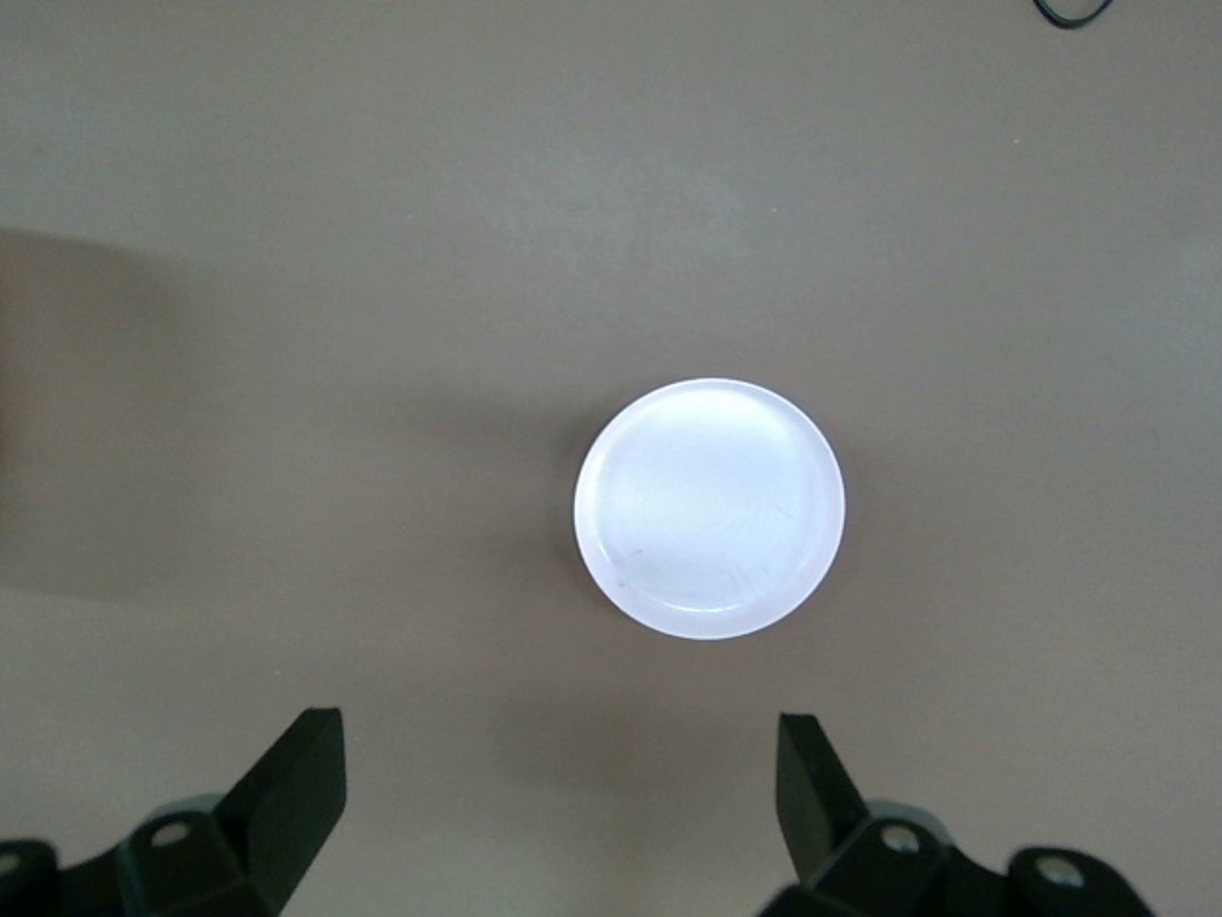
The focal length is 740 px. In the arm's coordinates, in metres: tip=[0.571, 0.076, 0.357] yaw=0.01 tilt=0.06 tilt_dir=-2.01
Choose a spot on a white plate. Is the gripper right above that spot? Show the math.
White plate: pixel (711, 488)
Where the gripper would land: (608, 461)
Gap right in the image ≈ 0.071 m
Gap up in the image ≈ -0.021 m
Image right, in the arm's axes = (cos(yaw), sin(yaw)) = (cos(0.01), sin(0.01)) = (1.000, 0.010)
Image up, in the arm's axes = (-sin(yaw), cos(yaw)) = (-0.010, 1.000)
Move = gap right · image right + gap up · image up = 0.071 · (1.000, 0.010) + (-0.021) · (-0.010, 1.000) = (0.071, -0.020) m
New position = tip + move = (0.571, 0.076) + (0.071, -0.020) = (0.642, 0.056) m
Distance to move = √(0.071² + (-0.020)²) = 0.074 m
Lined up (within 0.02 m)? 0.074 ≥ 0.02, so no
